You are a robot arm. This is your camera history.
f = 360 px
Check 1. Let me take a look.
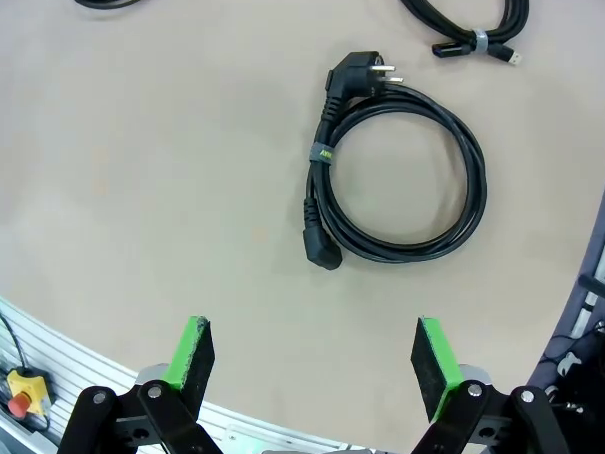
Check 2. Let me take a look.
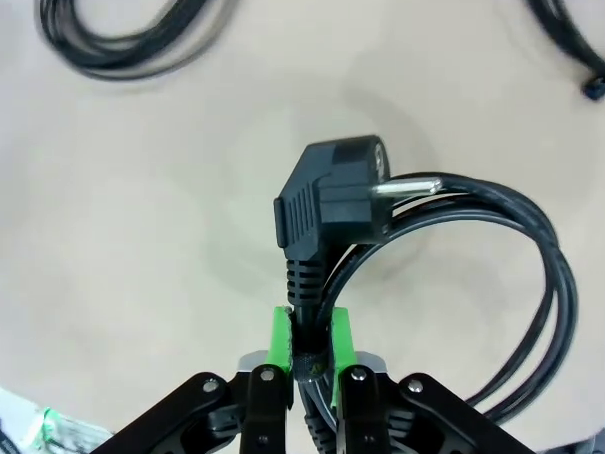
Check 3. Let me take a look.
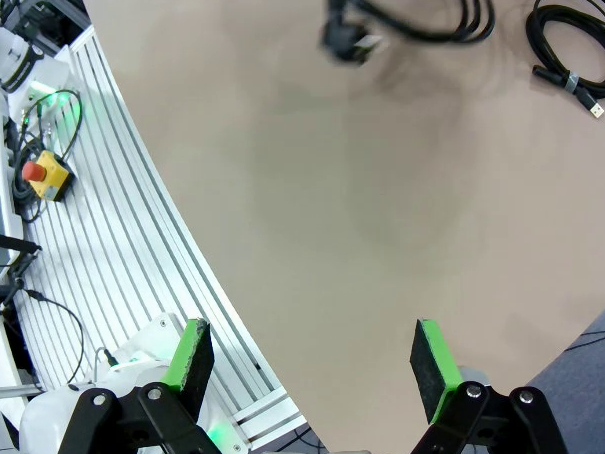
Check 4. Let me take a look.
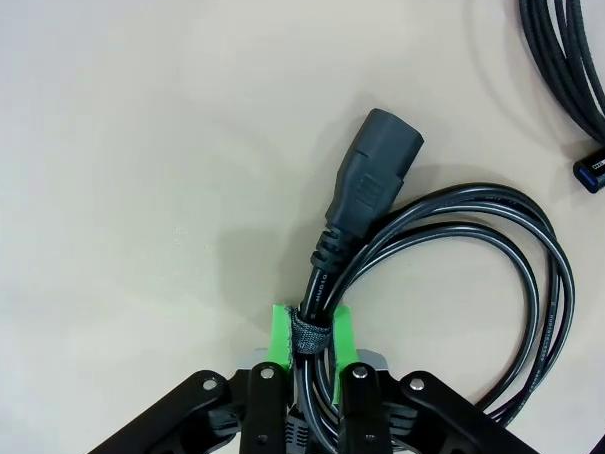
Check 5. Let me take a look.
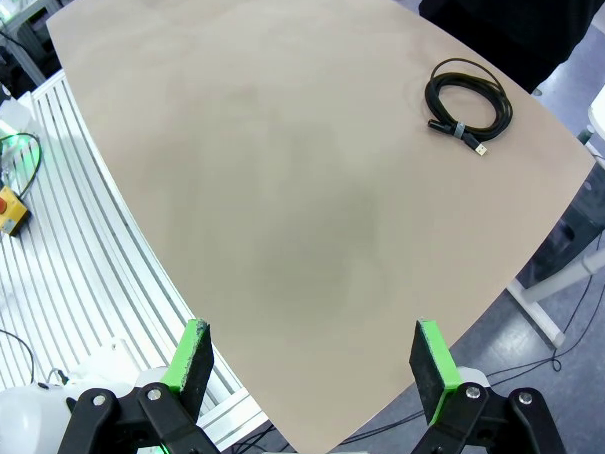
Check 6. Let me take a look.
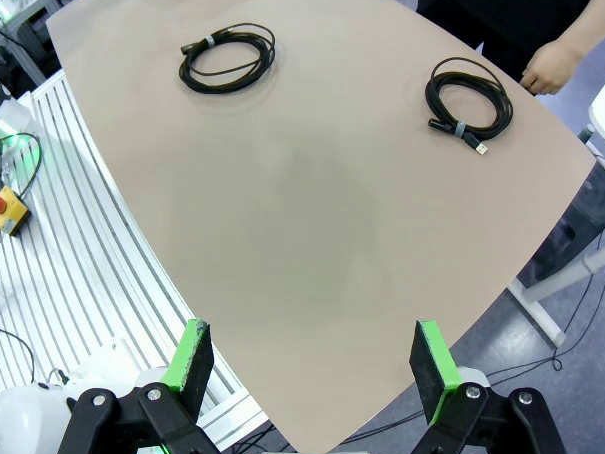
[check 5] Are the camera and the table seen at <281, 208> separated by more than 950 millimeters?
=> No
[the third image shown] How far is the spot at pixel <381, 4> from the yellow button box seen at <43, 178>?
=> Approximately 672 millimeters
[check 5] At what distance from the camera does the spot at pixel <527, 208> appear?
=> Approximately 414 millimeters
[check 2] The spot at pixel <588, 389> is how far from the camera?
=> Approximately 281 millimeters
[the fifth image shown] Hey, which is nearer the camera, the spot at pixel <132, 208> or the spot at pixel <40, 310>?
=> The spot at pixel <132, 208>
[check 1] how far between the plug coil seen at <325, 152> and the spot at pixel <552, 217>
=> Approximately 225 millimeters
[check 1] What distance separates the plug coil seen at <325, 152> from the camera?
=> Approximately 275 millimeters
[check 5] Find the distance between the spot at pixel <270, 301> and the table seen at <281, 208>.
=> Approximately 113 millimeters
